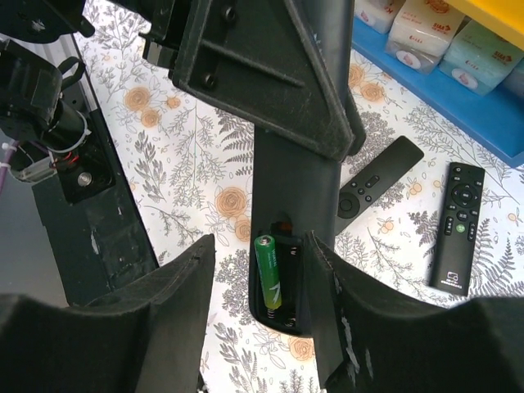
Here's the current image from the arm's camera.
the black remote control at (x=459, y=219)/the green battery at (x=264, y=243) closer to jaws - the green battery
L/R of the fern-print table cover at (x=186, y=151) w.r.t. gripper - left
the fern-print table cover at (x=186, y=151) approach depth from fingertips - 24.7 cm
